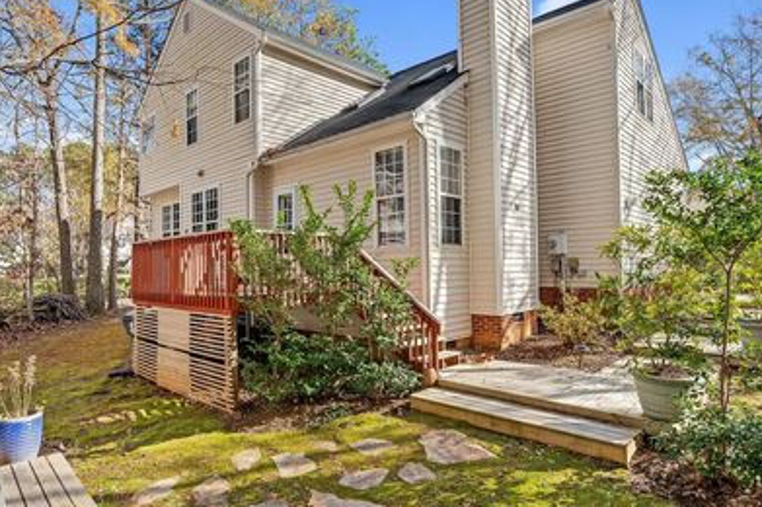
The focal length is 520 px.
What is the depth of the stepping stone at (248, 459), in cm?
526.8
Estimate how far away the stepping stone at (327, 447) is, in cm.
547.9
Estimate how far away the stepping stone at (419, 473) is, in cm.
475.0
